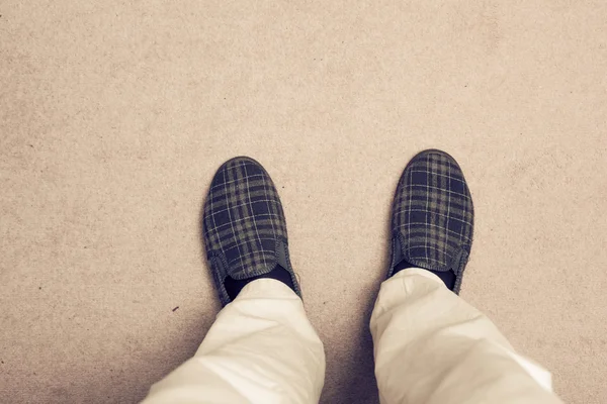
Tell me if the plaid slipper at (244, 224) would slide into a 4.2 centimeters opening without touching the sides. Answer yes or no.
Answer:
no
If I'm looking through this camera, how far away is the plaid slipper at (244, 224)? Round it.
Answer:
80 centimeters
